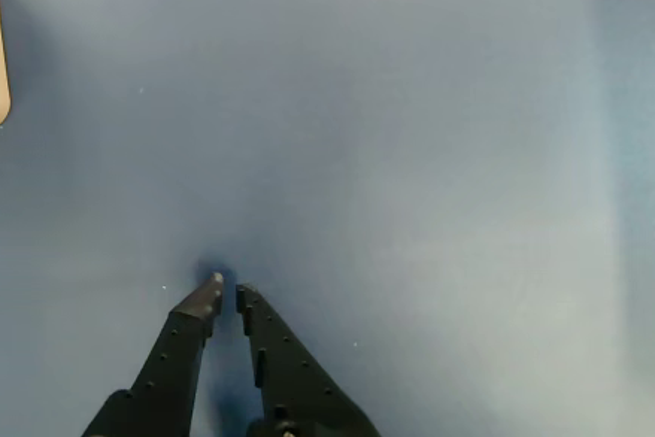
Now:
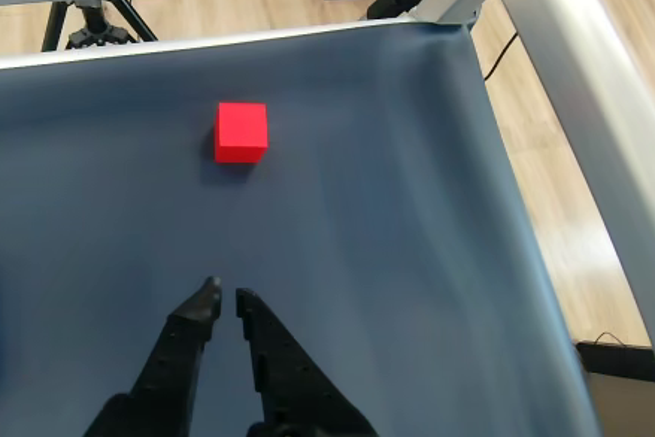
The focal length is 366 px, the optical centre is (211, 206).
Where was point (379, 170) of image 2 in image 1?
out of view
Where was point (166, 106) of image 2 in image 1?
out of view
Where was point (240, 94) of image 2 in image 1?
out of view
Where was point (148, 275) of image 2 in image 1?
out of view
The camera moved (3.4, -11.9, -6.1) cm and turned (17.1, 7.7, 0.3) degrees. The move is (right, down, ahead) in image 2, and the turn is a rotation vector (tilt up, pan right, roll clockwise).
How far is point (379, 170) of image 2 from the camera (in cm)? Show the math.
Same point in image 1: out of view, so can't triangulate
Estimated depth: about 27.4 cm
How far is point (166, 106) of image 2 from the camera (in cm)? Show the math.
Same point in image 1: out of view, so can't triangulate
Estimated depth: about 26.1 cm
